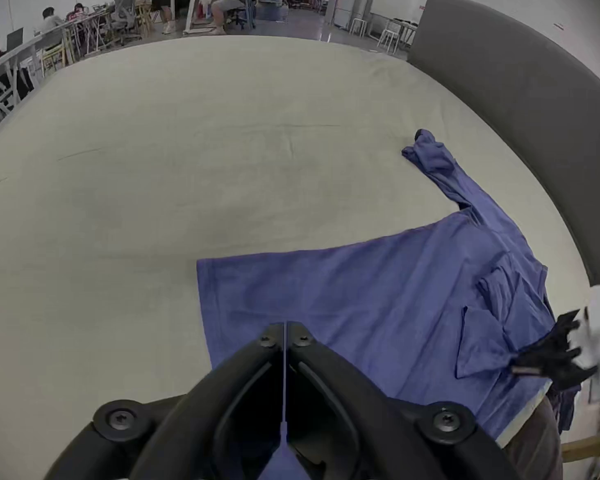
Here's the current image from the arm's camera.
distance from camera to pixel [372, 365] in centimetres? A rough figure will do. The depth is 20 centimeters.
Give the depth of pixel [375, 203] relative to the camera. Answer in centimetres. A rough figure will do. About 31 centimeters from the camera.
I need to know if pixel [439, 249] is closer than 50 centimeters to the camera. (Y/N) Y
